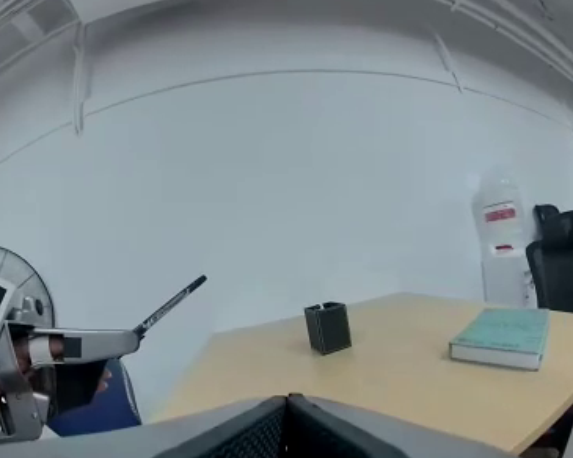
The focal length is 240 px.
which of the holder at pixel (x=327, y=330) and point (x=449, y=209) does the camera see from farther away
point (x=449, y=209)
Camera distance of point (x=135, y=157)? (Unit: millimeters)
1135
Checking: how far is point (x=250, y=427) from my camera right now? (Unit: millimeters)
68
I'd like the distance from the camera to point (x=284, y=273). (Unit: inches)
43
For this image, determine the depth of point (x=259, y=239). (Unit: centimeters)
112
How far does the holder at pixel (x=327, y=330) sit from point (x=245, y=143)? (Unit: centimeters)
101
